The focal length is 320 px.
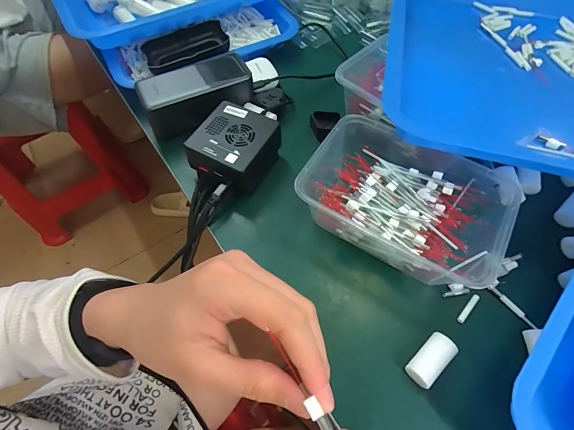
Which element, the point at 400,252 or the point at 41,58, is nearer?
the point at 400,252

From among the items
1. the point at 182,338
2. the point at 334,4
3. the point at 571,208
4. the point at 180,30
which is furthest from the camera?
the point at 334,4

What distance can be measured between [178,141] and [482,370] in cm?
37.5

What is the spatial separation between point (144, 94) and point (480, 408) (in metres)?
0.435

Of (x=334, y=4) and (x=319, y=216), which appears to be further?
(x=334, y=4)

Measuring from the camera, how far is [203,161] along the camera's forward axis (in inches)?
12.71

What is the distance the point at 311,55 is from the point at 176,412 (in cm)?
51.4

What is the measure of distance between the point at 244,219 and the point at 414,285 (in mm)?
179

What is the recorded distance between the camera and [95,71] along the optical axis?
28.29 inches

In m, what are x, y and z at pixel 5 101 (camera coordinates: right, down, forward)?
(-0.605, -0.244, 0.662)

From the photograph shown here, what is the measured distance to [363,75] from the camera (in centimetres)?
35.4

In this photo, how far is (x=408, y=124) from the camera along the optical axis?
0.268 m

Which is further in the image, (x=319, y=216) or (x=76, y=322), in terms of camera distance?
(x=319, y=216)

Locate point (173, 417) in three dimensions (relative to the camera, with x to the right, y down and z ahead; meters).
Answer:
(-0.129, 0.230, 0.360)

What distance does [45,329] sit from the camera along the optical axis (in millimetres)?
214

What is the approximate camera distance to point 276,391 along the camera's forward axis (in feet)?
0.482

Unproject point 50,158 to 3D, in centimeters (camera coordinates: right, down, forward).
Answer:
(-89.8, -21.5, 117.7)

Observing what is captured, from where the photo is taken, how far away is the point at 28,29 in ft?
2.246

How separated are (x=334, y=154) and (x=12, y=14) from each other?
0.800 metres

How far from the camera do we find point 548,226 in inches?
13.24

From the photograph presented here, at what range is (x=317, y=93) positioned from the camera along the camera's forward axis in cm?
43.1

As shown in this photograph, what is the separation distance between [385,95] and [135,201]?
111.9 cm

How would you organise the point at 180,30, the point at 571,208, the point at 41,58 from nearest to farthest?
the point at 571,208 < the point at 180,30 < the point at 41,58
